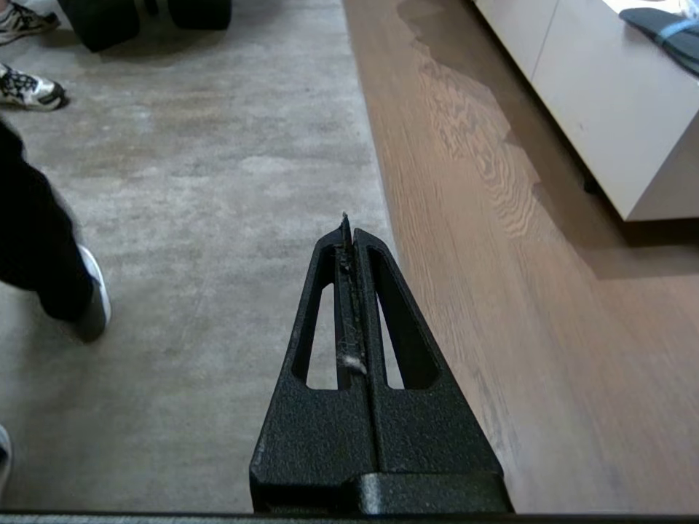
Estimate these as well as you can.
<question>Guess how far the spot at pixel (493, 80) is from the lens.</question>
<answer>The image puts the spot at pixel (493, 80) at a depth of 5.4 feet.</answer>
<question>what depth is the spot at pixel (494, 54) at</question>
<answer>The spot at pixel (494, 54) appears at a camera distance of 5.8 feet.</answer>
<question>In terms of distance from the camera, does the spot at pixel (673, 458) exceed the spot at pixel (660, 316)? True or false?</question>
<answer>false</answer>
